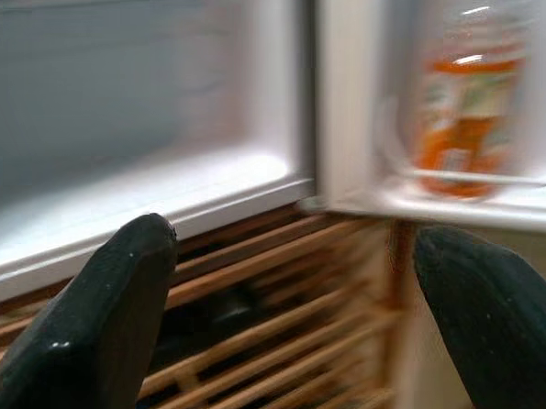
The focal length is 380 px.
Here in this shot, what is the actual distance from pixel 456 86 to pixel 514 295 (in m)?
0.257

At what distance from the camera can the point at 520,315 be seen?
0.063 m

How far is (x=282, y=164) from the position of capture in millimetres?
395

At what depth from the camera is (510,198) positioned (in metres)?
0.282

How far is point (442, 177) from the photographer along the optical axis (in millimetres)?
299

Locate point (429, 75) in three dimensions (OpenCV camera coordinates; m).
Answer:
(0.119, -0.098, 0.282)

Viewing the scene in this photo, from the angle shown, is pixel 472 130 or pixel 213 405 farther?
pixel 213 405

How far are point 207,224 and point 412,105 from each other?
0.215 m

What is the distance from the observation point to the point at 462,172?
0.982 ft

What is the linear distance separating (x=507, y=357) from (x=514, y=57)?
0.266 m

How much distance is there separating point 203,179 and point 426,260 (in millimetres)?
352

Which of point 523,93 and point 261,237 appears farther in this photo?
point 261,237

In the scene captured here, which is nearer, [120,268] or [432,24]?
[120,268]

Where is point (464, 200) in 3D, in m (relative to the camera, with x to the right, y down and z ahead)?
(0.149, -0.003, 0.290)

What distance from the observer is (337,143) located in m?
0.296

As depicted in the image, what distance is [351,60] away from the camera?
9.97 inches

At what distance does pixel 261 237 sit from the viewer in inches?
14.64

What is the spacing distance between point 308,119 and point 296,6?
0.091 m

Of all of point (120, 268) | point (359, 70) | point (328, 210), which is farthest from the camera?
point (328, 210)

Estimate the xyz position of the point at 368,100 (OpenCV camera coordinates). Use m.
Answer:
(0.071, -0.078, 0.279)

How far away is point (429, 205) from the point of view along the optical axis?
0.948ft

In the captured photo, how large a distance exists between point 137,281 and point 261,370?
17.33 inches

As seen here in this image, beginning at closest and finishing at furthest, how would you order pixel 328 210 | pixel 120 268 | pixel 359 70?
pixel 120 268
pixel 359 70
pixel 328 210
